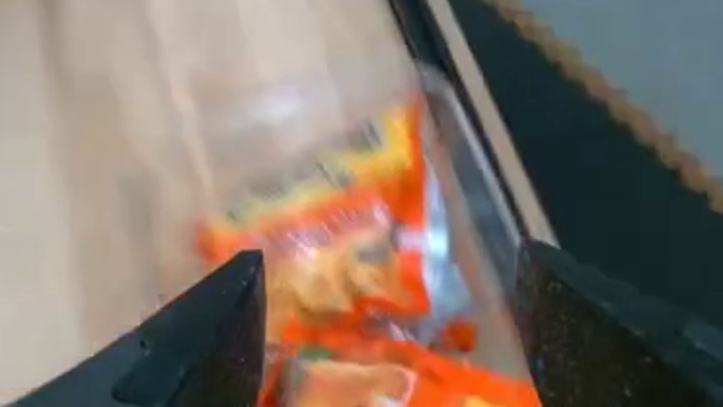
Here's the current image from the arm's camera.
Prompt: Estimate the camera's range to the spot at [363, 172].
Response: Close to 10.5 in.

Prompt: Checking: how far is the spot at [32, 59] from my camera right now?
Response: Approximately 15.7 in.

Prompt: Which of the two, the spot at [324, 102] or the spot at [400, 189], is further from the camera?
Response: Farther: the spot at [324, 102]

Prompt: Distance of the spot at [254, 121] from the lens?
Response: It's about 15.0 in away.

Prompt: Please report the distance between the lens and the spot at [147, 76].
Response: It's about 15.5 in away.

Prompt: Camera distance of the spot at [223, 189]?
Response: Roughly 14.5 in.

